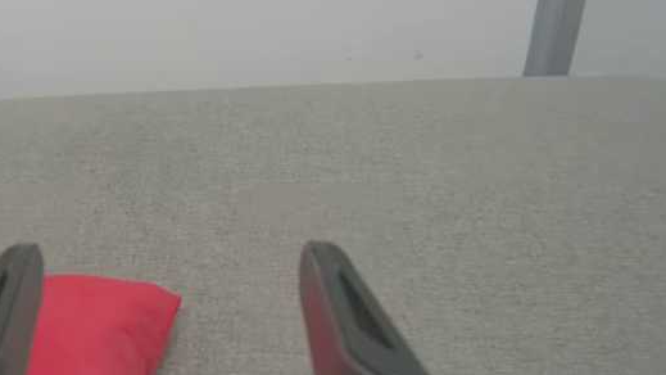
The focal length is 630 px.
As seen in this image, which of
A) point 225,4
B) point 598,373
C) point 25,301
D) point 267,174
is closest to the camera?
point 25,301

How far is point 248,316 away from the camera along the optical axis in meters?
0.272

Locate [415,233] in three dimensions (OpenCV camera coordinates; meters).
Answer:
(0.037, 0.021, 0.324)

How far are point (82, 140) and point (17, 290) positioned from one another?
12.78 inches

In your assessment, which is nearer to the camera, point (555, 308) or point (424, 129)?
point (555, 308)

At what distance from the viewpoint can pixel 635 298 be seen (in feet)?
0.988

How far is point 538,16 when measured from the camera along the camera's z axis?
2.202 feet

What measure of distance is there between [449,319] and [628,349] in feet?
0.209

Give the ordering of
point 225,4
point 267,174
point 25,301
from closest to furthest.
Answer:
point 25,301
point 267,174
point 225,4

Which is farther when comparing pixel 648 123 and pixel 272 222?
pixel 648 123

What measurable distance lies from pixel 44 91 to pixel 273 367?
1.684ft

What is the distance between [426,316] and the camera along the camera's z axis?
0.922 feet

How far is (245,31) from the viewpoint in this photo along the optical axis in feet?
2.088

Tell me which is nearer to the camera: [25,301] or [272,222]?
[25,301]

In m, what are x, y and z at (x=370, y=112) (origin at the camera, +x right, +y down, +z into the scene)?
(0.023, -0.049, 0.430)

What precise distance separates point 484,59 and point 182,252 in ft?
1.546

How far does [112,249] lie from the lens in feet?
0.977

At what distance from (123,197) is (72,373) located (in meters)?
0.149

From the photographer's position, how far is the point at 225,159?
0.373 m

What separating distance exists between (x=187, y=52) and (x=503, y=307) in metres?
0.450

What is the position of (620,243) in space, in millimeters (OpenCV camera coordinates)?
(125, 24, 329)

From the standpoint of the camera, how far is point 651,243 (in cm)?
33.1

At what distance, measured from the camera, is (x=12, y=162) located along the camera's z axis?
1.187ft
